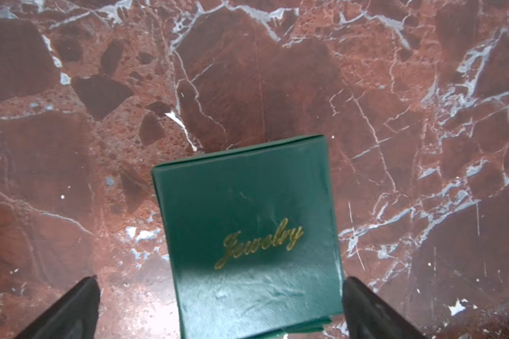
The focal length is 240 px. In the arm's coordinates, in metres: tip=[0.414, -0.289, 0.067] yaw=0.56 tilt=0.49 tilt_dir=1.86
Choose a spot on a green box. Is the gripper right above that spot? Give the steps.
Green box: pixel (246, 203)
Going straight down, the gripper lands at: (217, 269)
Gap right in the picture ≈ 0.014 m
Gap up in the picture ≈ 0.029 m
Picture right, in the arm's axes = (cos(yaw), sin(yaw)) = (cos(0.56), sin(0.56)) = (0.847, 0.531)
Picture up, in the arm's axes = (-sin(yaw), cos(yaw)) = (-0.531, 0.847)
Move = gap right × picture right + gap up × picture up = 0.014 × (0.847, 0.531) + 0.029 × (-0.531, 0.847) = (-0.004, 0.032) m
Goal = tip + move = (0.414, -0.289) + (-0.004, 0.032) = (0.410, -0.257) m
Length of the move = √((-0.004)² + 0.032²) = 0.032 m
Lined up (within 0.02 m)? 0.032 ≥ 0.02, so no
